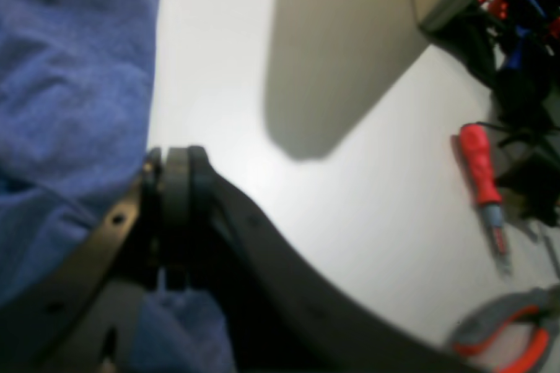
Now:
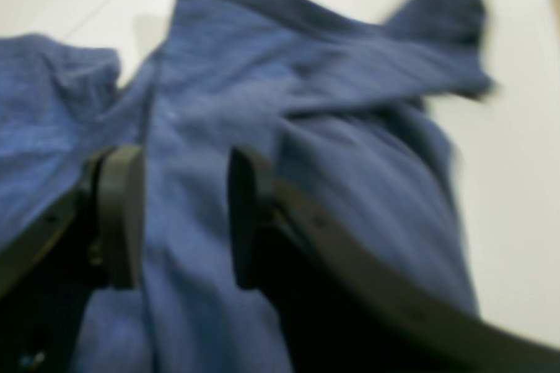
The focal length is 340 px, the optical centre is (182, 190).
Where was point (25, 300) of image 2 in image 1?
on the gripper
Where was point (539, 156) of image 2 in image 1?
out of view
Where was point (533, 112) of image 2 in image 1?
out of view
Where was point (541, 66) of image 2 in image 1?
out of view
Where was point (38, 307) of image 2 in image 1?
on the gripper
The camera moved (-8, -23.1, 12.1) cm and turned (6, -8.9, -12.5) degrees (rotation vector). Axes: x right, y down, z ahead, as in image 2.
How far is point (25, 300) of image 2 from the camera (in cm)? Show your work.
In image 1: it moves with the camera, so can't triangulate
Depth ≈ 6.5 cm
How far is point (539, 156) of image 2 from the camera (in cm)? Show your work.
In image 1: out of view, so can't triangulate
Depth ≈ 28.0 cm
